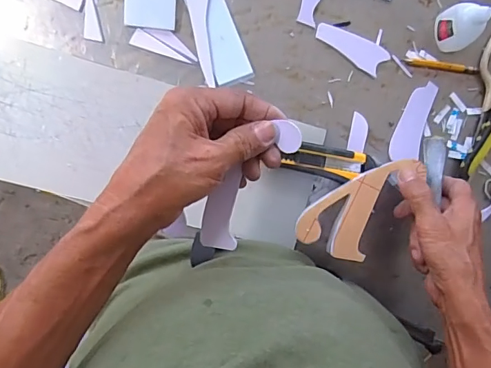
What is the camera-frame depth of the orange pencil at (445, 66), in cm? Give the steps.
Edge pixels: (403, 60), (479, 71)
Physical size parallel to the image plane ≈ 8.6 cm
Size in the image = √((479 − 403)² + (71 − 60)²) = 77 px
Focal length ≈ 450 px
Depth = focal length × physical size / size in the image = 450 × 8.6 / 77 = 50.3 cm
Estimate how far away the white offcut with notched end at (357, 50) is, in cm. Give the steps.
Edge pixels: (317, 25), (380, 63)
Physical size parallel to the image plane ≈ 7.9 cm
Size in the image = √((380 − 317)² + (63 − 25)²) = 74 px
Depth = focal length × physical size / size in the image = 450 × 7.9 / 74 = 48.0 cm
